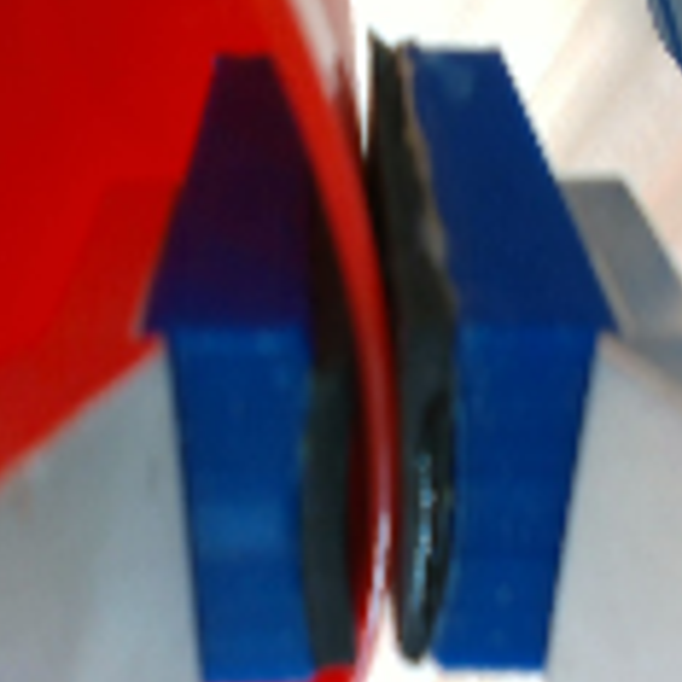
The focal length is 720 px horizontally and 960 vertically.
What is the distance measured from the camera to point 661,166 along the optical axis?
325mm

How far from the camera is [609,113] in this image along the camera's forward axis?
1.016 ft

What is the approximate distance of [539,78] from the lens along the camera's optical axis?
0.30 metres

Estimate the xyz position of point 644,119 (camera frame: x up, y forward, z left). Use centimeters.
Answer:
(7.1, 31.3, -13.0)

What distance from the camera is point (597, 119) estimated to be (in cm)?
31.0

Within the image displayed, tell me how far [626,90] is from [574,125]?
0.02m

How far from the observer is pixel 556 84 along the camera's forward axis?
0.30m

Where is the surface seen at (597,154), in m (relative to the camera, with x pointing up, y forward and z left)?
(0.061, 0.318, -0.112)

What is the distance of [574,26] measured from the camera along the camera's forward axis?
11.43 inches

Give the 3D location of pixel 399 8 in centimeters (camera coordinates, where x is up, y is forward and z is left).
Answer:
(9.7, 28.1, -2.3)

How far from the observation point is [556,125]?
0.31 m

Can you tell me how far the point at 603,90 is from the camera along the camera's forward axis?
304 millimetres

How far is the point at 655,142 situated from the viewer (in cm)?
31.9
